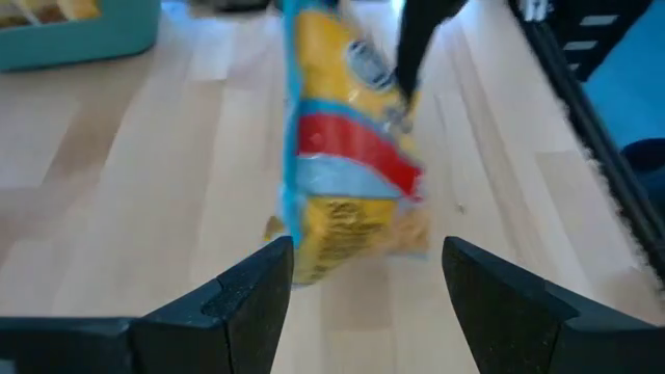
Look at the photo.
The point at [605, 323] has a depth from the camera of 56 mm.
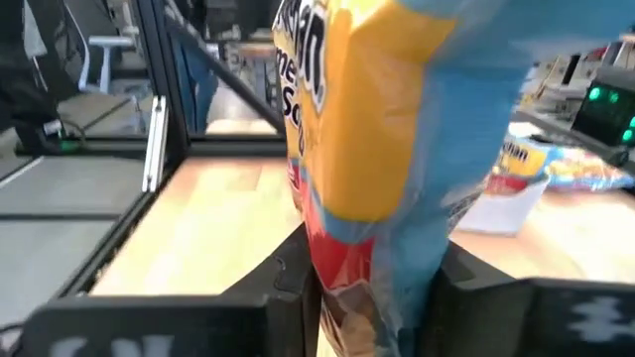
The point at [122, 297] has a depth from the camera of 35 mm.
